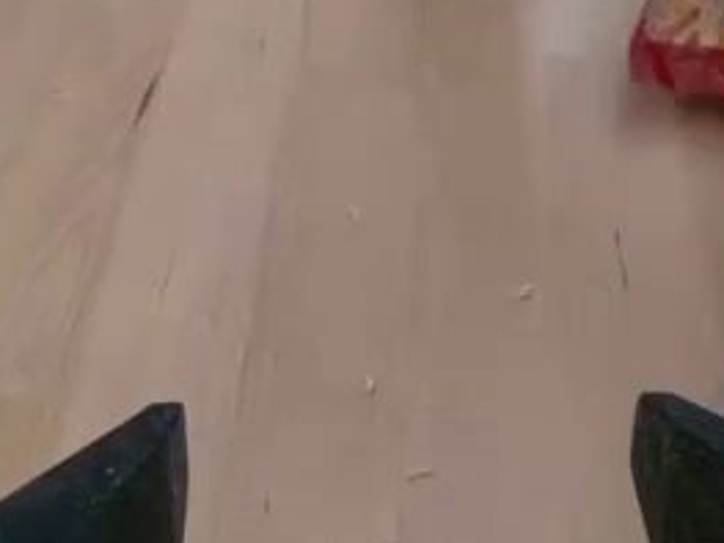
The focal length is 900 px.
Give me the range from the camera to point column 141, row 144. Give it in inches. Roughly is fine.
About 12 inches
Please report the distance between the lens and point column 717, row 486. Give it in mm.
About 88 millimetres
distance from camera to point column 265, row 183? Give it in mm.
About 299 millimetres
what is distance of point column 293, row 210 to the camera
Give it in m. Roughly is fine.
About 0.29 metres
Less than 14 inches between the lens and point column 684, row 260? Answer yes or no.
Yes
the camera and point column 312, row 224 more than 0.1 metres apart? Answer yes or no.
Yes
